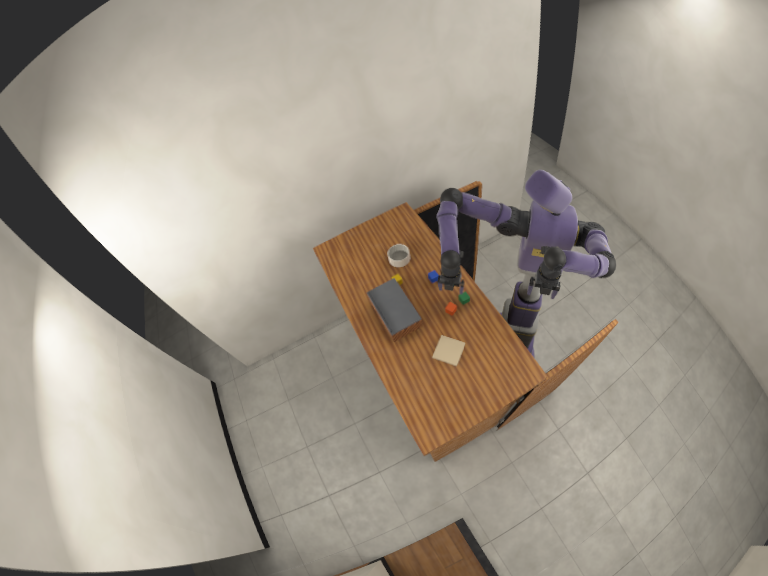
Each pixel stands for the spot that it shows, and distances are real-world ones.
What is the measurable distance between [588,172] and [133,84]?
3762mm

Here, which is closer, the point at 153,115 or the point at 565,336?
the point at 153,115

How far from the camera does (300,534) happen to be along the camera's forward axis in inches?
74.88

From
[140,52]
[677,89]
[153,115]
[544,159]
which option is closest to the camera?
[140,52]

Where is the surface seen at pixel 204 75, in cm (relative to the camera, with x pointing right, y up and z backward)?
(-72.8, 86.2, -106.8)

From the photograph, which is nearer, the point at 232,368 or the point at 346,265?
the point at 346,265

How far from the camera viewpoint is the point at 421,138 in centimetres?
184.2

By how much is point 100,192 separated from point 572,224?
1.970 m

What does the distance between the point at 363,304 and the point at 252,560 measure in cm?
213.0

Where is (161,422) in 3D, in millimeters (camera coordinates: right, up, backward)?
(-1336, -808, -1644)

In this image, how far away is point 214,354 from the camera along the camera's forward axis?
2.809 m

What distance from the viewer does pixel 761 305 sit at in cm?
153.3

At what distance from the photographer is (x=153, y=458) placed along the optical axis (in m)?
1.391

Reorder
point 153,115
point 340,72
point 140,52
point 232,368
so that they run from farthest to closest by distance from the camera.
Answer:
point 232,368, point 340,72, point 153,115, point 140,52

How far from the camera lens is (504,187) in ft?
8.316

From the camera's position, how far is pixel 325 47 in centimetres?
121.9

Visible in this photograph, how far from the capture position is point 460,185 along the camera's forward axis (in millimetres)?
2292

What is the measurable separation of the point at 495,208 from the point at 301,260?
4.428ft

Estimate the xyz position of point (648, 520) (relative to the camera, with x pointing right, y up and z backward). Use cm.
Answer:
(184.5, -162.1, -147.8)

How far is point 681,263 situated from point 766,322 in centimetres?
102.2

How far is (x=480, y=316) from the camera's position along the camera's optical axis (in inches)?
52.32

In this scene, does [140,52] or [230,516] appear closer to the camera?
[140,52]

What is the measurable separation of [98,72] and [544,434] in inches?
122.74
